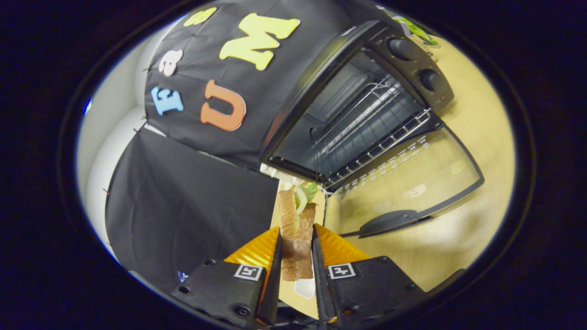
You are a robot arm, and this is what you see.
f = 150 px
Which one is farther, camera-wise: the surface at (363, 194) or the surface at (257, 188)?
the surface at (257, 188)
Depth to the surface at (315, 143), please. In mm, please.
350 mm
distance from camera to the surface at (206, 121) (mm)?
686 mm
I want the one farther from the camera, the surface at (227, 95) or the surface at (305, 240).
the surface at (227, 95)
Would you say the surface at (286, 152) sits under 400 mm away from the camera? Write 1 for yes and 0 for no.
1
